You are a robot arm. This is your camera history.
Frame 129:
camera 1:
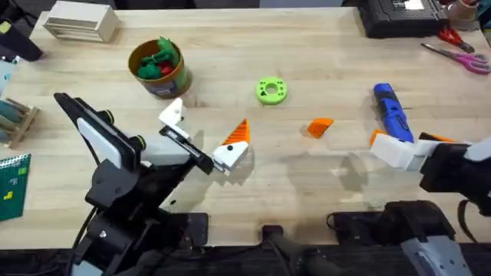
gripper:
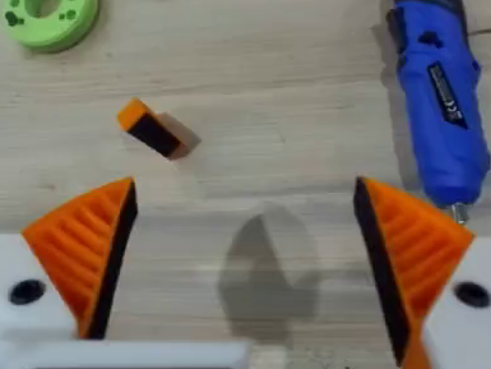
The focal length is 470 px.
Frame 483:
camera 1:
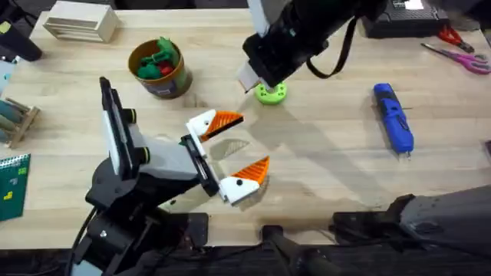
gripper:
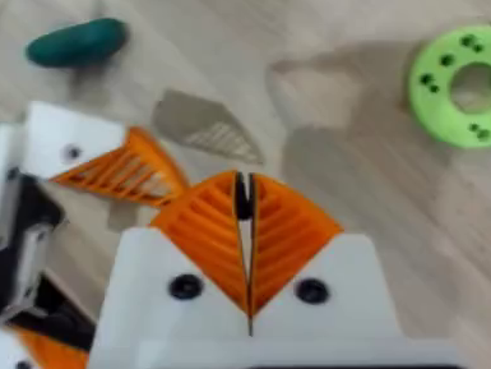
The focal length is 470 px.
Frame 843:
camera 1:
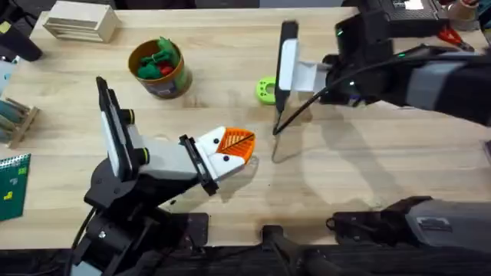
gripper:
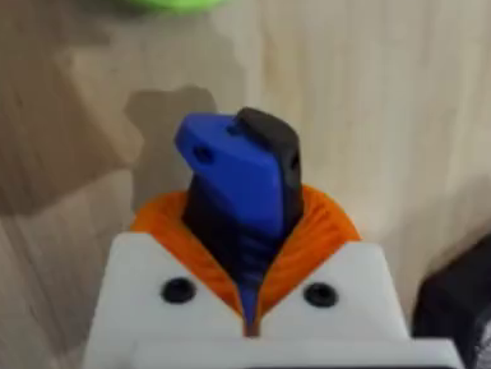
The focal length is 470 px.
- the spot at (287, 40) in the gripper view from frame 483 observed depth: 37.1 centimeters
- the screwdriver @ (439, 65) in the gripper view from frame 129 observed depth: 32.0 centimeters
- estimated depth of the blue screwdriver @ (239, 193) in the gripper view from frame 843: 15.6 centimeters
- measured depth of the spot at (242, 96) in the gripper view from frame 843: 23.3 centimeters
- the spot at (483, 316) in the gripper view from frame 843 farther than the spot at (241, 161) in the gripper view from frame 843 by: 25.4 centimeters
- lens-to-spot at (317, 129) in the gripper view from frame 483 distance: 38.5 centimeters
